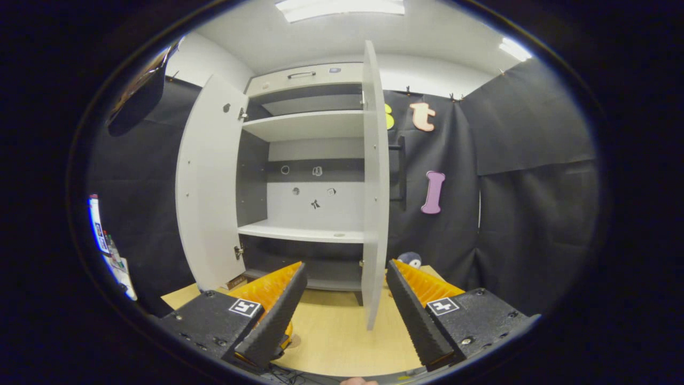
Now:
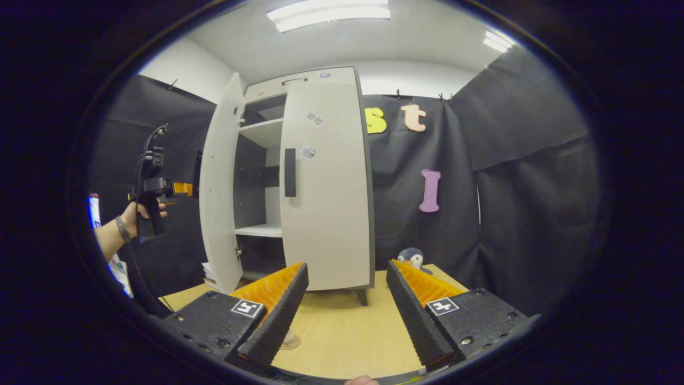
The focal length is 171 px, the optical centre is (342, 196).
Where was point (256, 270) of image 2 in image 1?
[259, 269]
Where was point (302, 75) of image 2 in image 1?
[310, 68]
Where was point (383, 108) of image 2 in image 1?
[392, 104]
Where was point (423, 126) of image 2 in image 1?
[431, 126]
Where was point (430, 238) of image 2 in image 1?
[429, 240]
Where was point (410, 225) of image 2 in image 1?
[410, 225]
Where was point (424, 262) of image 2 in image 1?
[422, 264]
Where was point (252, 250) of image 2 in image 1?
[255, 248]
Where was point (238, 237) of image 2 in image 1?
[240, 236]
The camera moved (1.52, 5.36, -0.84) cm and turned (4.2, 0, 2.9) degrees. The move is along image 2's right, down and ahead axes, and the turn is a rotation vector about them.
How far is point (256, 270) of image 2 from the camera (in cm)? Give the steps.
Match in image 1: (259, 269)
Lens distortion: too large to triangulate
Depth ≈ 57.6 cm
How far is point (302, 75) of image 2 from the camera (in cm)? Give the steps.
Match in image 1: (310, 68)
Lens distortion: too large to triangulate
Depth ≈ 53.0 cm
